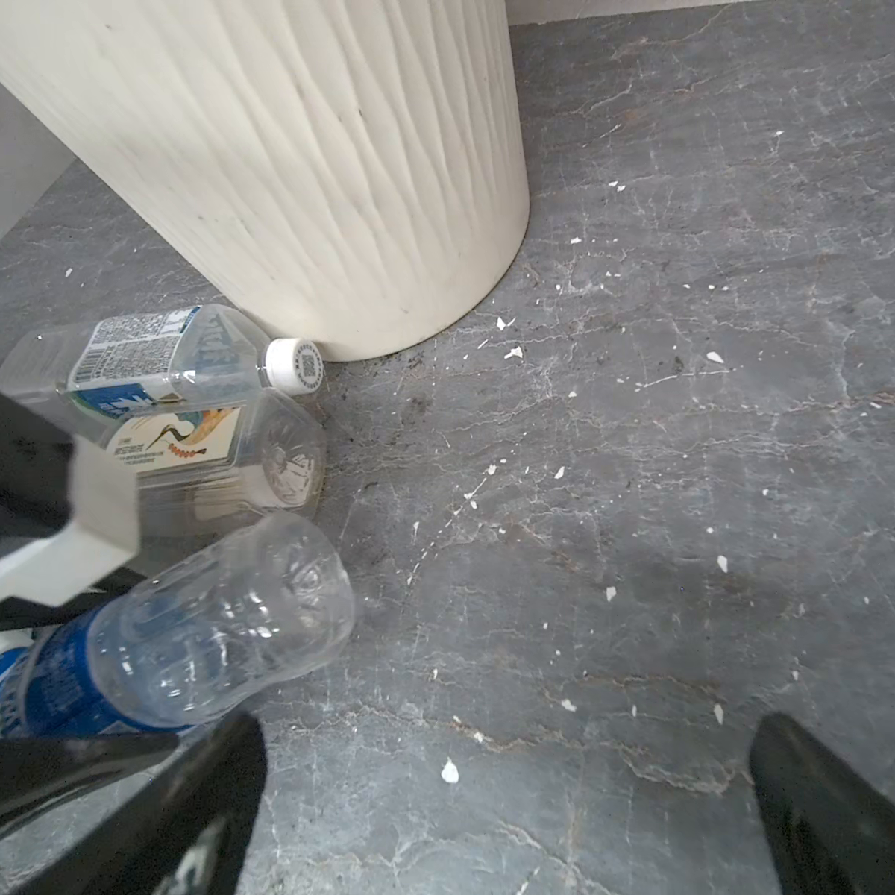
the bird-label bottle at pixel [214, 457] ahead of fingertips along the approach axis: 5.8 in
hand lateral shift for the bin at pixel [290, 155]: 3.4 in to the left
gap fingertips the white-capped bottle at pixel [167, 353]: 10.7 in
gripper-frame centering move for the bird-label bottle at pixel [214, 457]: 5.3 in to the left; 0.9 in down
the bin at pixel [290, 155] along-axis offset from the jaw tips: 6.8 in
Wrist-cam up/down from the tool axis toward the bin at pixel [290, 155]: Up
